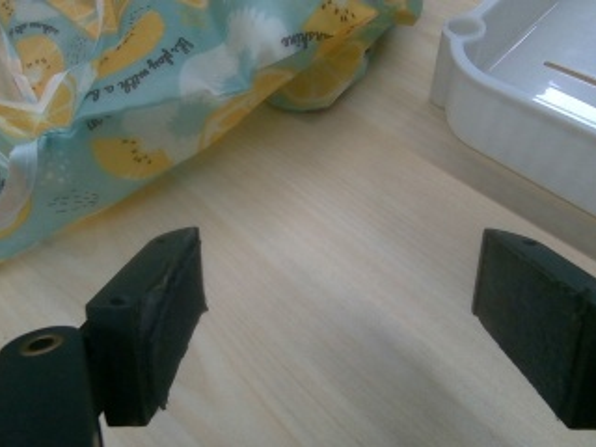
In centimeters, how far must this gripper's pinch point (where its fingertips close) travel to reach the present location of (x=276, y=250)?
5.0

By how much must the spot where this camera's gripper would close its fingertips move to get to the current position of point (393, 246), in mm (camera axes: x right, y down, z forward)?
(27, 2, 42)

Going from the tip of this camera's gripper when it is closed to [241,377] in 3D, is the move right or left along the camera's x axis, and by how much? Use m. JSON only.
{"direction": "left", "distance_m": 0.029}

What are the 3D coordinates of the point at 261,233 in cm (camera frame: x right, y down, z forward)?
(-1.4, 0.4, 16.3)

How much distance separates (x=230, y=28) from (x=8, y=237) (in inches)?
4.67

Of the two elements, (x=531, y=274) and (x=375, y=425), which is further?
(x=375, y=425)

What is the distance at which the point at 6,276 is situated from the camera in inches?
6.52

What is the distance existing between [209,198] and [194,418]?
0.086m

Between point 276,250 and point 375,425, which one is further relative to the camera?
point 276,250

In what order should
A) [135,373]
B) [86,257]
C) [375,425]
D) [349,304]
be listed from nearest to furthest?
1. [135,373]
2. [375,425]
3. [349,304]
4. [86,257]

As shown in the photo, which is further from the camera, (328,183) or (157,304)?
(328,183)

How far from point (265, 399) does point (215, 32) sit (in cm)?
13.8

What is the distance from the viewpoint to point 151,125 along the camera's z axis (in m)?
0.147

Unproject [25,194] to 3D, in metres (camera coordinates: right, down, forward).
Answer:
(-0.097, -0.010, 0.144)

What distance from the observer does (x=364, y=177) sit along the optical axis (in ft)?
0.565

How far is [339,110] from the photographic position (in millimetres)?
193

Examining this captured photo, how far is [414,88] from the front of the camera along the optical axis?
0.196 m

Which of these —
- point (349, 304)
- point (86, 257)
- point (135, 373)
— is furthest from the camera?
point (86, 257)

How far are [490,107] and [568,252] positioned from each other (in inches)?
2.37

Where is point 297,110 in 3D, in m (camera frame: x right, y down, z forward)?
(0.000, -0.053, 0.192)

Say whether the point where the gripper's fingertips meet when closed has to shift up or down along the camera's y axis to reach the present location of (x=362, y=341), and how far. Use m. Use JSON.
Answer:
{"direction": "down", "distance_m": 0.034}

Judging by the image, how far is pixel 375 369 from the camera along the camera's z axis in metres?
0.132

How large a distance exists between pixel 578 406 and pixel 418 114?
0.475ft

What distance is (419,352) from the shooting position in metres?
0.134

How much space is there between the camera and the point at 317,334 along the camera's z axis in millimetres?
140

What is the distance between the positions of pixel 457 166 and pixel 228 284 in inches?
4.17

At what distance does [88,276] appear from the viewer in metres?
0.161
